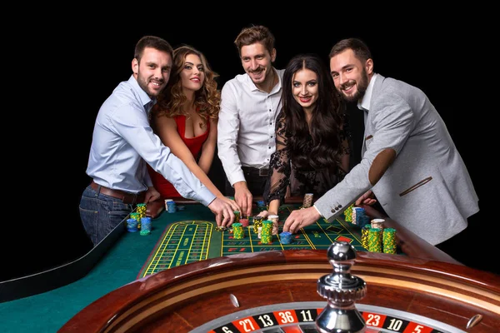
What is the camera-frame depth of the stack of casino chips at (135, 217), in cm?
300.2
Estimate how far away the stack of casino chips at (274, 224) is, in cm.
271.3
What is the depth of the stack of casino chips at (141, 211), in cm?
314.8
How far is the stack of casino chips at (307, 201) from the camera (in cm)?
352.0
